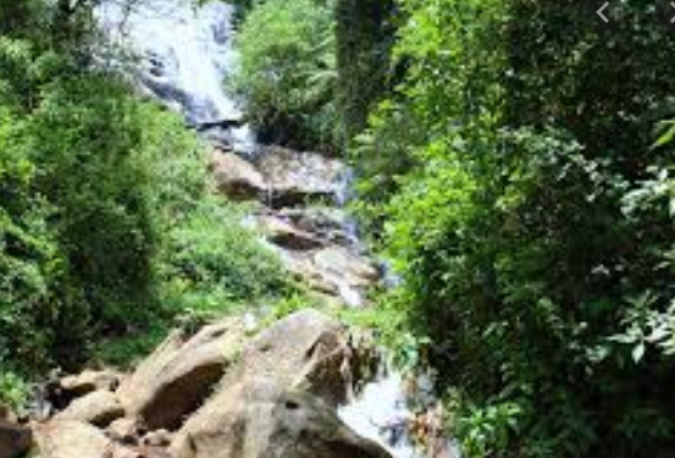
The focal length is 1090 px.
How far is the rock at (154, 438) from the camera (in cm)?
914.1
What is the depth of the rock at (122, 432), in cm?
914.8
